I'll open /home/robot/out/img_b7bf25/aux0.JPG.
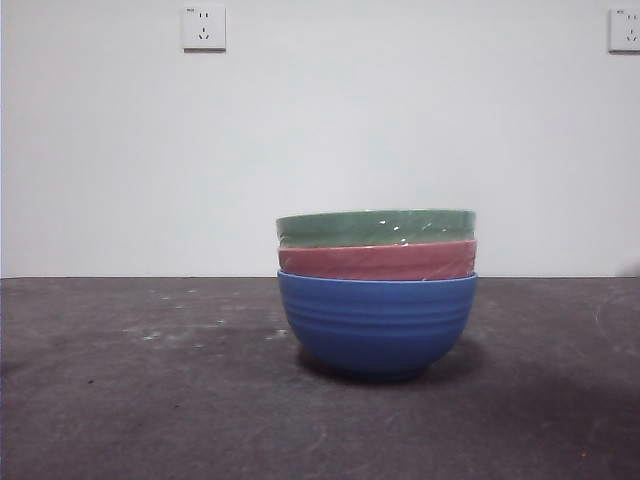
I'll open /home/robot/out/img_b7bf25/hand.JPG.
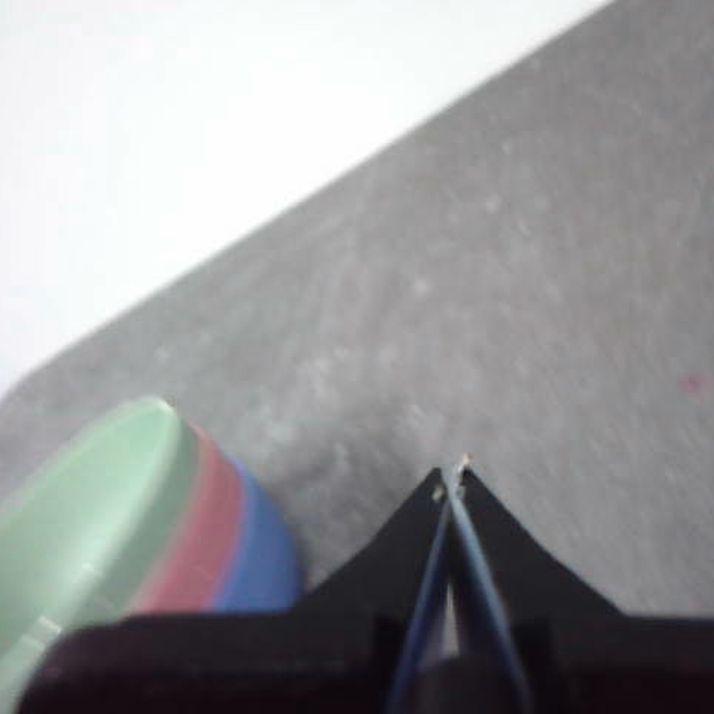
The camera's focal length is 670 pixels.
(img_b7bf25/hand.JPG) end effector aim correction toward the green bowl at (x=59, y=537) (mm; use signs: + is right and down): (-198, 139)
